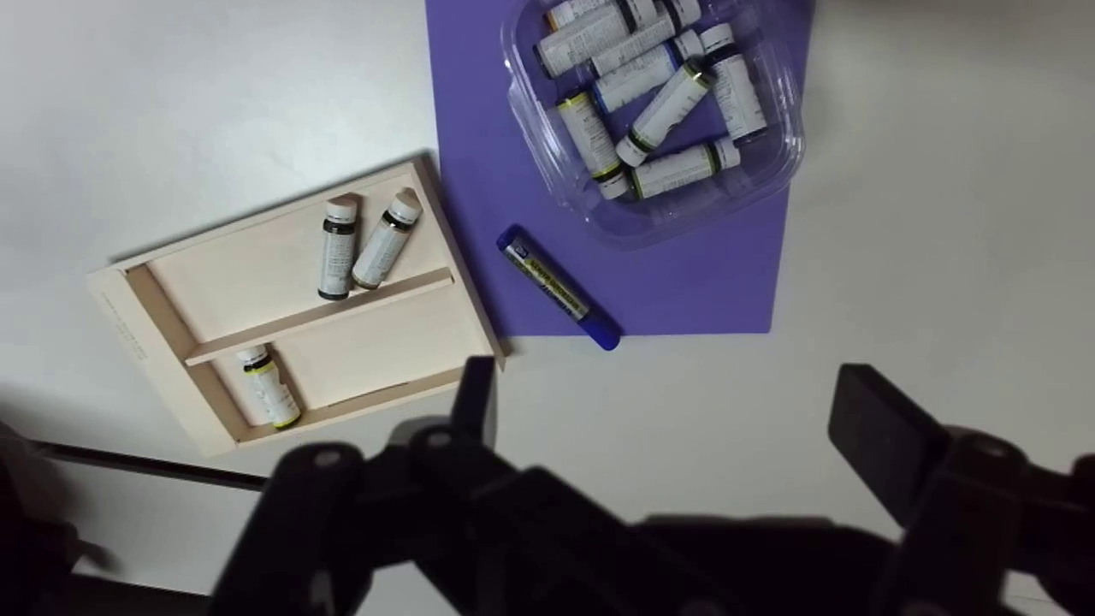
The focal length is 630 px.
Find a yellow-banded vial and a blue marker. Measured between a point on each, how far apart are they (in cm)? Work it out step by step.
Yellow-banded vial: at (271, 391), depth ≈ 52.7 cm
Blue marker: at (561, 288), depth ≈ 48.6 cm
Offset across the image ≈ 25.7 cm
Depth offset = 52.7 − 48.6 = 4.1 cm
Straight-line distance = √(offset across the image² + depth offset²) = √(25.7² + 4.1²) = 26.0 cm
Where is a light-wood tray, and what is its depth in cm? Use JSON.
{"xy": [248, 265], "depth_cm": 50.3}
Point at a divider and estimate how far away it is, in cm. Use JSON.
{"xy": [321, 318], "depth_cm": 49.8}
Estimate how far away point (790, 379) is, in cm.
53.7
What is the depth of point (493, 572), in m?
0.098
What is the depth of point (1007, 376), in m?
0.532
